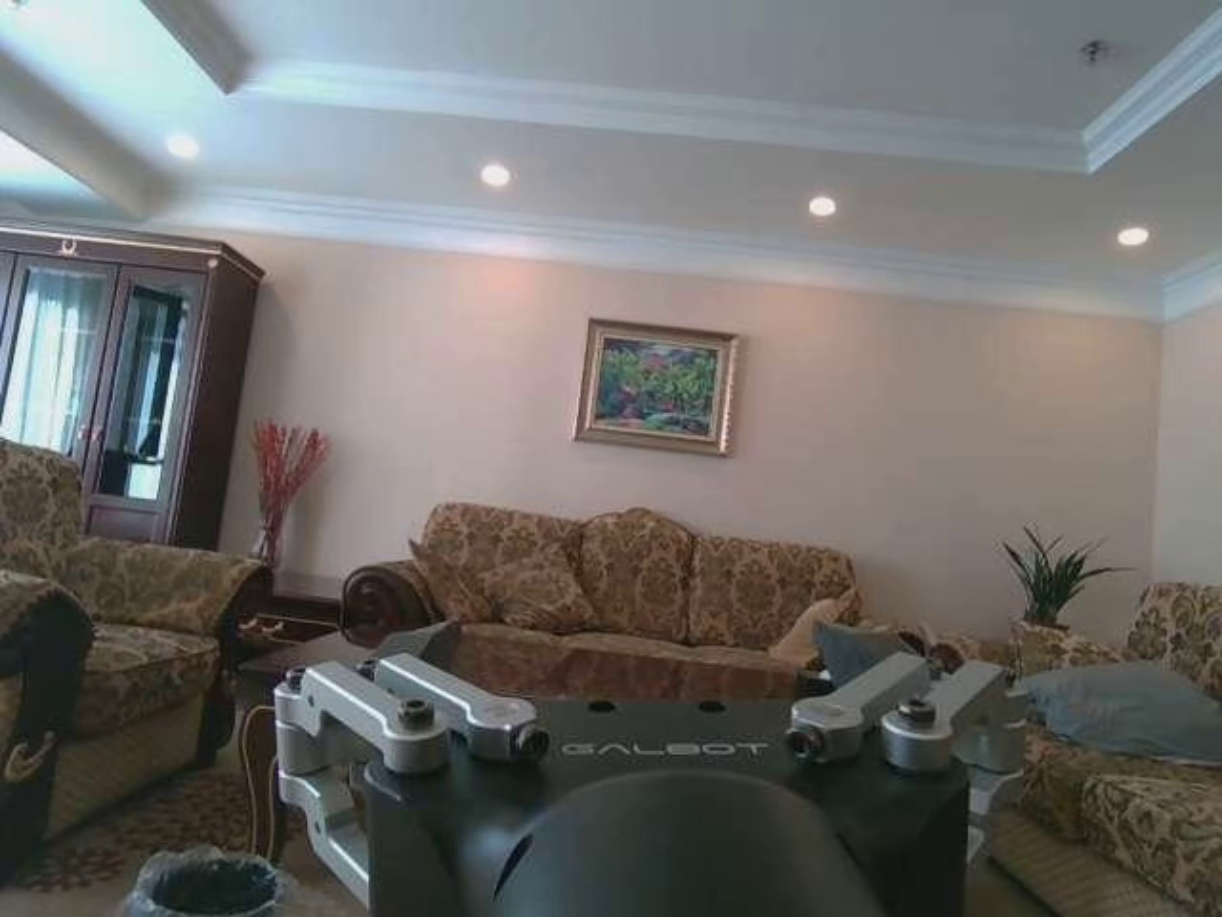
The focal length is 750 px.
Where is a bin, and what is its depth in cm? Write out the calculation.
Pixel: (205, 881)
Opposite edges: (134, 881), (277, 881)
Span in pixels = 277 - 134 = 143 px
True span ≈ 21.3 cm
Distance from the camera = focal length * true span / span in pixels = 750 * 21.3 / 143 = 111.7 cm
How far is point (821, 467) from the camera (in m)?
3.788
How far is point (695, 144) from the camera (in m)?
3.031
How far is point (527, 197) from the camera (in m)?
3.711
